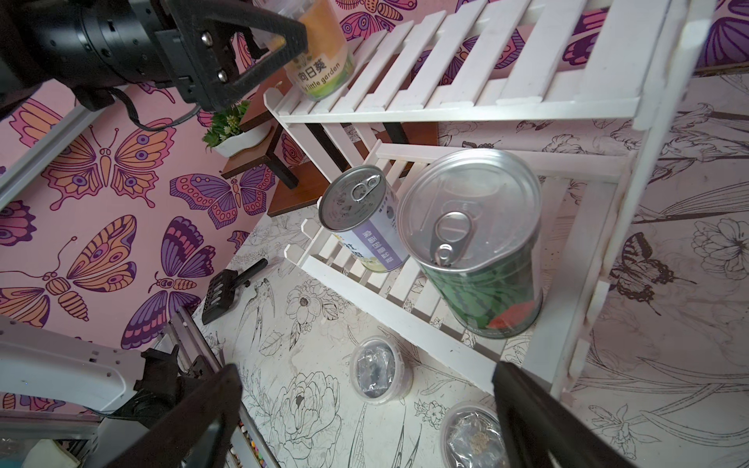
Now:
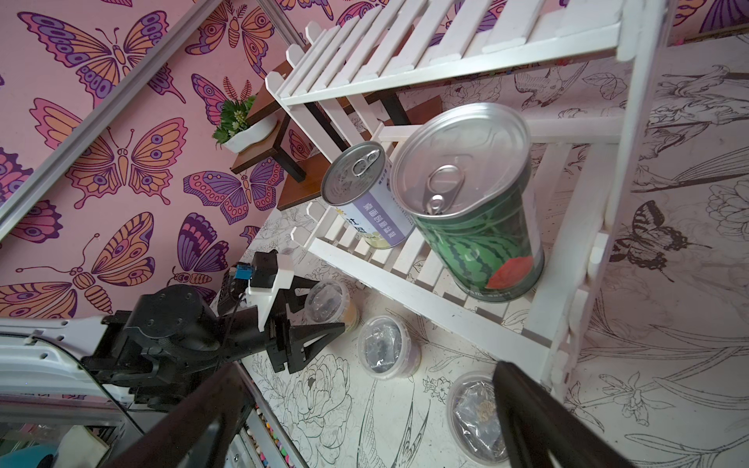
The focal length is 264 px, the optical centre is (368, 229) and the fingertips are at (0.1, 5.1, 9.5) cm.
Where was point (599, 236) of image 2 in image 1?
[600, 283]
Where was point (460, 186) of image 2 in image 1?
[469, 237]
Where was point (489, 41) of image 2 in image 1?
[503, 93]
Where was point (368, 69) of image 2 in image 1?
[374, 100]
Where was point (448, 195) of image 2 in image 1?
[457, 245]
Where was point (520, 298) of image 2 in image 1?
[519, 335]
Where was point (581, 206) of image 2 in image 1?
[581, 243]
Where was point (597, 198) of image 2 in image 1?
[596, 237]
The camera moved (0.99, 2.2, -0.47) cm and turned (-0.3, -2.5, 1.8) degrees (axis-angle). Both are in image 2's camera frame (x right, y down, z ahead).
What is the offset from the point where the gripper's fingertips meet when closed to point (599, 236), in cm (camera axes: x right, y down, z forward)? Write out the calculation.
In image 1: (600, 283)
Lens distortion: small
Without the rotation = (600, 283) rotated by (0.3, 2.5, -1.8) degrees = (623, 276)
Shift in y = 276 − 236 = 40 px
Pixels from centre = 276 − 229 = 47 px
Depth = (focal length × move down − pixels from centre × move ahead) / shift = (264 × 2.2 − 47 × (-0.47)) / 40 = (580.8 − (-22.09)) / 40 = 602.89 / 40 = 15.1 cm
Right of the camera = (x − centre x) × depth / focal length = (599 − 368) × 15.1 / 264 = 13.2 cm
Down from the camera = (y − centre y) × depth / focal length = (236 − 229) × 15.1 / 264 = 0.4 cm
From the fingertips = (right, down, depth) − fingertips = (13.2, 0.4, 15.1) − (0.1, 5.1, 9.5) = (13.1, -4.7, 5.6) cm
Is that point where the fingertips would close? no
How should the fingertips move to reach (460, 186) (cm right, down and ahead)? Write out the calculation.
In image 1: (469, 237)
Lens distortion: small
Without the rotation = (469, 237) rotated by (0.3, 2.5, -1.8) degrees = (483, 232)
Shift in y = 232 − 186 = 46 px
Pixels from centre = 232 − 229 = 3 px
Depth = (focal length × move down − pixels from centre × move ahead) / shift = (264 × 2.2 − 3 × (-0.47)) / 46 = (580.8 − (-1.41)) / 46 = 582.21 / 46 = 12.7 cm
Right of the camera ≈ 4.5 cm
Down from the camera ≈ -1.9 cm
From the fingertips = (right, down, depth) − fingertips = (4.5, -1.9, 12.7) − (0.1, 5.1, 9.5) = (4.4, -7.0, 3.2) cm
Is that point where the fingertips would close? no
